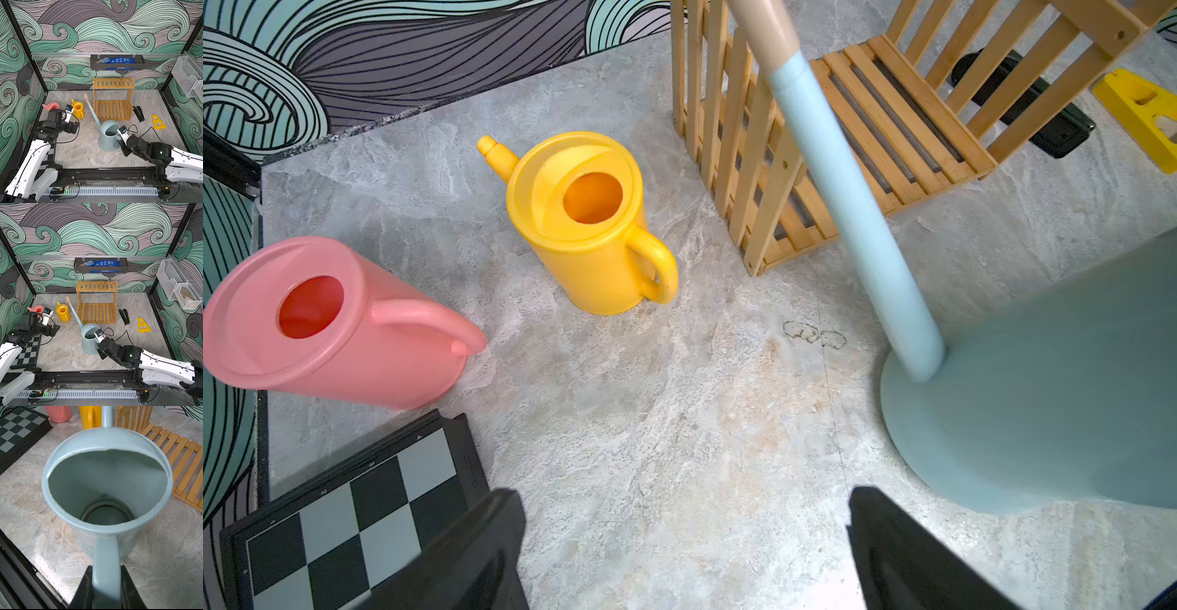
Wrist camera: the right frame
[request] Which side of the fingers is the pink can near <335, 327> on, and how far over? Tell me briefly.
[reply] Should be 210 millimetres to the left.
[request] Tell me the along-axis distance from the gripper's tips to the yellow can near <592, 228>. Tell me briefly.
[reply] 163 millimetres or so.
[request] Tell me which way, left or right, the TCP should go for the yellow can near <592, 228>. Tell me briefly.
[reply] Looks like left.
[request] What's the depth to the pink can near <335, 327>? Tell me briefly.
[reply] Somewhere near 205 millimetres.
